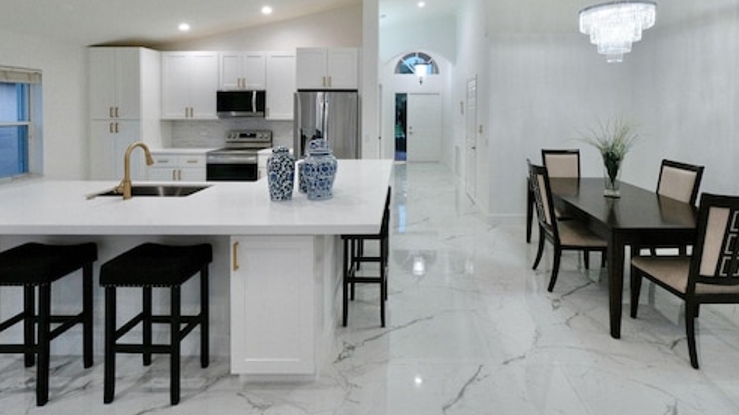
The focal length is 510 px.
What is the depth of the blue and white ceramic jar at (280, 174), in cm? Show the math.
Edges: (280, 146), (280, 201)
True span ~ 28.2 cm
Apparent span = 201 - 146 = 55 px
Distance from the camera = focal length * true span / apparent span = 510 * 28.2 / 55 = 261.5 cm
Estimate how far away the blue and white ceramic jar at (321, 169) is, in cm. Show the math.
Edges: (323, 138), (314, 200)
True span ~ 32.9 cm
Apparent span = sqrt((323 - 314)**2 + (200 - 138)**2) = 63 px
Distance from the camera = focal length * true span / apparent span = 510 * 32.9 / 63 = 266.3 cm
